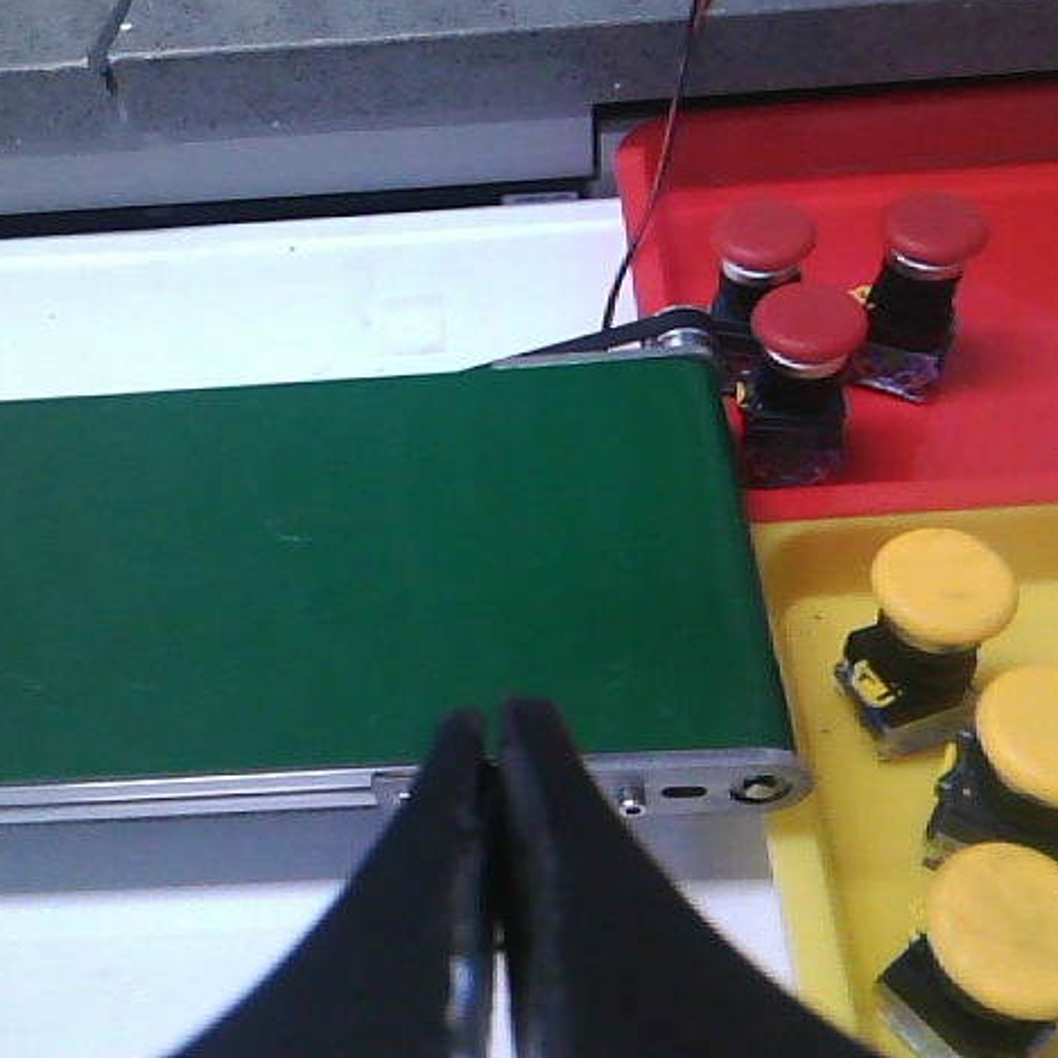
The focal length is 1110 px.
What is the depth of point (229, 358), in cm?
51.0
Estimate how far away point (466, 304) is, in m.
0.521
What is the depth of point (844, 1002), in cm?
28.9
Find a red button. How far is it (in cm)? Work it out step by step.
Location: (760, 233)
Edges: (710, 236), (814, 236)
Apparent span = 814 - 710 = 104 px
Actual span: about 3.7 cm
Depth = focal length * actual span / apparent span = 1110 * 3.7 / 104 = 39.5 cm
